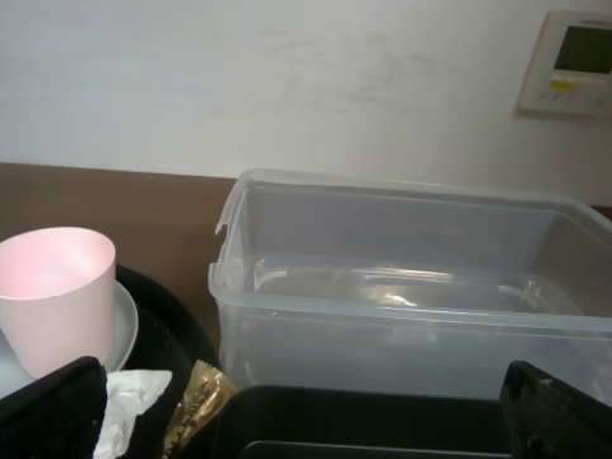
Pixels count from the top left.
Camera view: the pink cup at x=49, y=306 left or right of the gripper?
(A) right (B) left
B

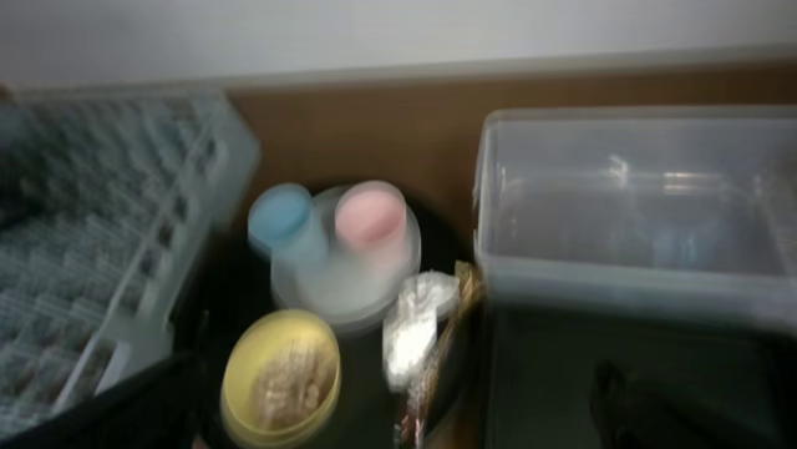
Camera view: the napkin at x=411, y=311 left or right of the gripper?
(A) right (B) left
A

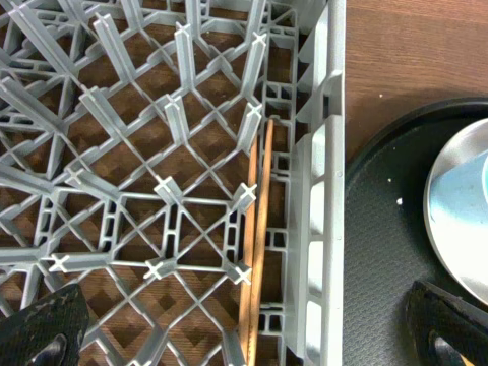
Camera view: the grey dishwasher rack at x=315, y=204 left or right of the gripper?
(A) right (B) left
A

